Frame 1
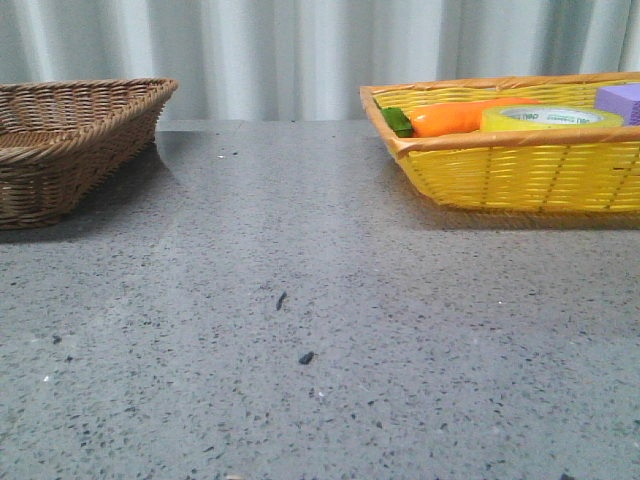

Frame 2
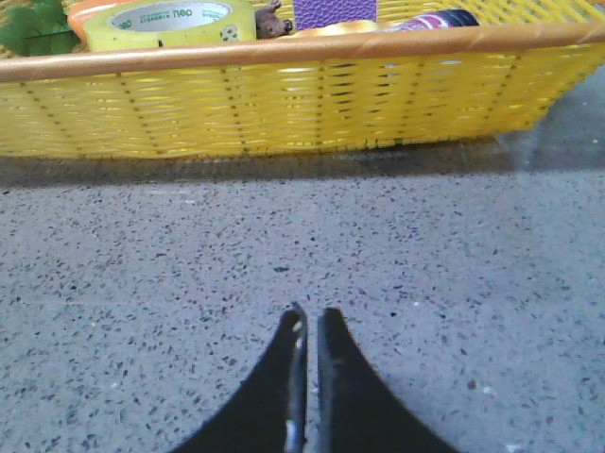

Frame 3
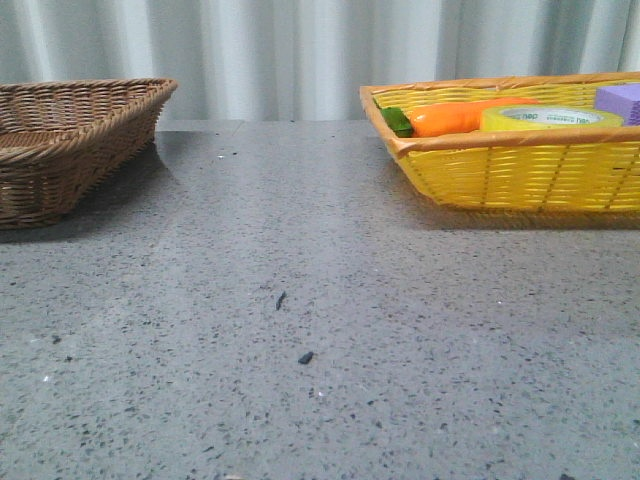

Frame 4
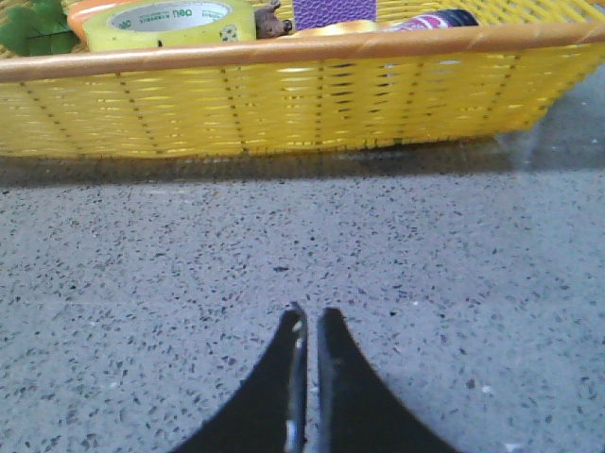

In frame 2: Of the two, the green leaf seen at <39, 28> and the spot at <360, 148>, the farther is the green leaf seen at <39, 28>.
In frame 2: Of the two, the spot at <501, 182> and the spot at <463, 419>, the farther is the spot at <501, 182>.
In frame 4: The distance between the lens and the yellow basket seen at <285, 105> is 21.4 cm.
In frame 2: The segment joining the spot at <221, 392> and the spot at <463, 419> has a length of 7.5 cm.
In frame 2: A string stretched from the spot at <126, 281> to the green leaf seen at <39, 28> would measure 29.4 cm.
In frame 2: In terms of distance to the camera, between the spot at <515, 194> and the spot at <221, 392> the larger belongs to the spot at <515, 194>.
